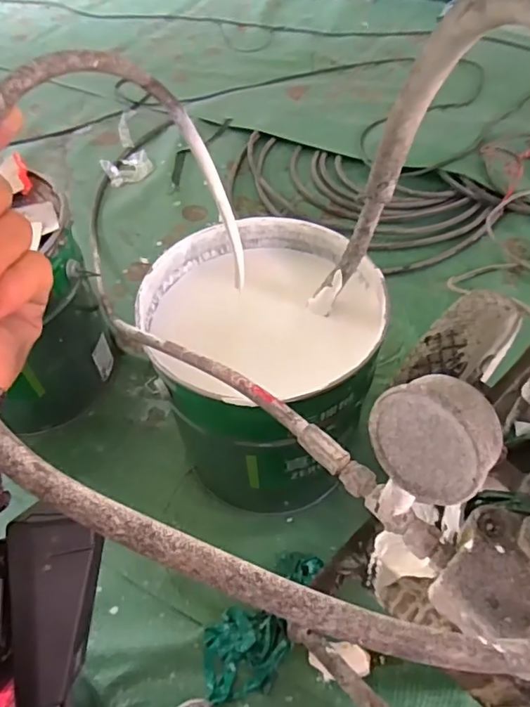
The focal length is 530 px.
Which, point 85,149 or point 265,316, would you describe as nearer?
point 265,316

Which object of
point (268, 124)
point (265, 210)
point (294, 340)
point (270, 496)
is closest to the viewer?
point (294, 340)

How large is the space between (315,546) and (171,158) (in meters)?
0.996

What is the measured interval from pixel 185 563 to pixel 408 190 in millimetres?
1228

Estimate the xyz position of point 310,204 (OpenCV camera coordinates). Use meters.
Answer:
(0.103, -0.339, 1.204)

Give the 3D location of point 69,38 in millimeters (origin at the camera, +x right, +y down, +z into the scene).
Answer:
(-661, -1069, 1798)

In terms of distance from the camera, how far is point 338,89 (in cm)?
156.9

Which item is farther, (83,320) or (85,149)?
(85,149)

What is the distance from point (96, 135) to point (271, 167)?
0.502 metres

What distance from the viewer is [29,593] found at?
19.1 centimetres

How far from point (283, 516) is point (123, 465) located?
0.894ft

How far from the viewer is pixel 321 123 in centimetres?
136.7

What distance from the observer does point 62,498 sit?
6.26 inches

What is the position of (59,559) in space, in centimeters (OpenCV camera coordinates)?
(-7.5, 7.5, 19.5)

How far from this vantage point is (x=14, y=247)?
0.222 metres

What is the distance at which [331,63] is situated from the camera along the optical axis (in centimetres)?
165.2

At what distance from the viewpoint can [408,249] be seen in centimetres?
113.1

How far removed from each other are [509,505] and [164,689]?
21.31 inches

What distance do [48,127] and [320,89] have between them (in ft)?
2.601

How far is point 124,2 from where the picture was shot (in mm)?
2015

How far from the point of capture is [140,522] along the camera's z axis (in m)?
0.158

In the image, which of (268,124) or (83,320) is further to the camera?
(268,124)

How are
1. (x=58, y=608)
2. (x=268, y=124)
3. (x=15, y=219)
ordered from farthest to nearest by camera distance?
(x=268, y=124) → (x=15, y=219) → (x=58, y=608)
